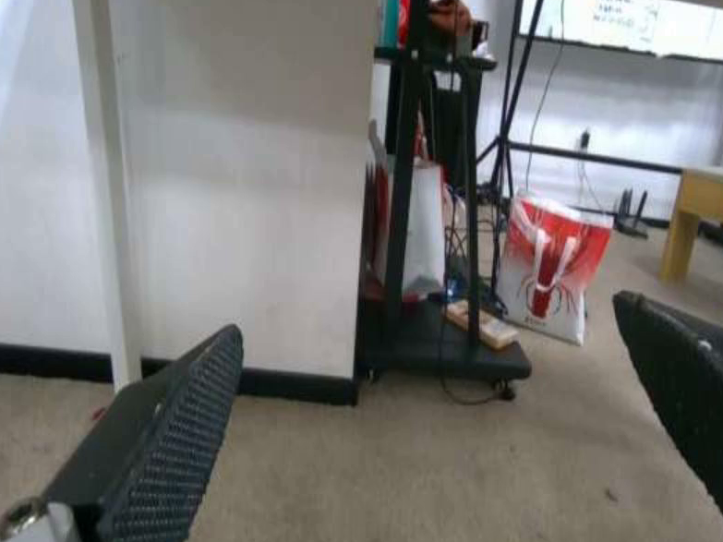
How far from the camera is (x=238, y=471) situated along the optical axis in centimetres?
78.8

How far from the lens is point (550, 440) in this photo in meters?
0.930

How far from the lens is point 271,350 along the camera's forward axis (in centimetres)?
94.1

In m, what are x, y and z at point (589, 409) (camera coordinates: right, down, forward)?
(0.551, 0.251, 1.046)

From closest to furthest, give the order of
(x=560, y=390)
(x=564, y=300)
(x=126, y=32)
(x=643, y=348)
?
(x=643, y=348)
(x=126, y=32)
(x=560, y=390)
(x=564, y=300)

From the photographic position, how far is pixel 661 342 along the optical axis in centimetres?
9.4

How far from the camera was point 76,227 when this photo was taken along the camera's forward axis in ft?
2.889

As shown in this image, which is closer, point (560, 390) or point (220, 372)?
point (220, 372)

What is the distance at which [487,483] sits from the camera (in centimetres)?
81.0

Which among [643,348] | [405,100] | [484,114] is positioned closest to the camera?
[643,348]

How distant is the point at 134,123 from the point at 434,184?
2.138 ft

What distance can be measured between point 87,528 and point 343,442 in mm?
831

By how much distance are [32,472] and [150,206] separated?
38.2cm

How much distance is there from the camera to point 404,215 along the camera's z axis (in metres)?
0.990

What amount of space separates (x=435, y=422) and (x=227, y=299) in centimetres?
47.0

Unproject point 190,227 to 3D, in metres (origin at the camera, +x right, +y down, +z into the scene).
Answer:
(-0.324, -0.061, 0.875)

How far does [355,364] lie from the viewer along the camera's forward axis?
961 mm

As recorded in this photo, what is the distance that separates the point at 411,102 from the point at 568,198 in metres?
2.349

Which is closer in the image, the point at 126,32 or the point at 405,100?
the point at 126,32

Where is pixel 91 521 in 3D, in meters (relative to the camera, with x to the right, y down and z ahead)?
(-0.040, 0.028, 0.067)

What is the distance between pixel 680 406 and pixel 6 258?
3.606 feet

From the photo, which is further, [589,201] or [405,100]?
[589,201]

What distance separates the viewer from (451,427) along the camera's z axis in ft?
3.067
